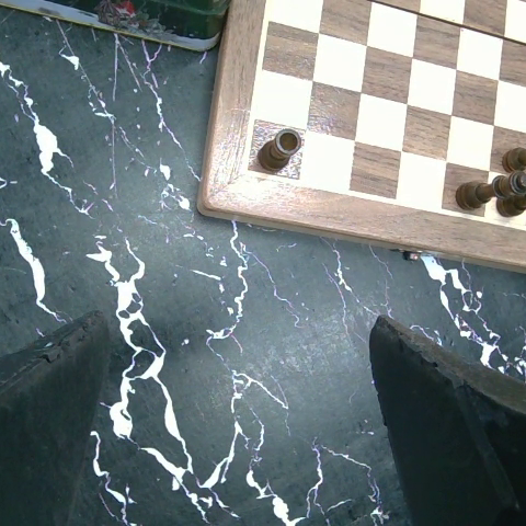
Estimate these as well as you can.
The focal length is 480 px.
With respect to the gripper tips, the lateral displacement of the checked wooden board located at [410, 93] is 10 cm to the right.
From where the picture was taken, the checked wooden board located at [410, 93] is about 29 cm away.
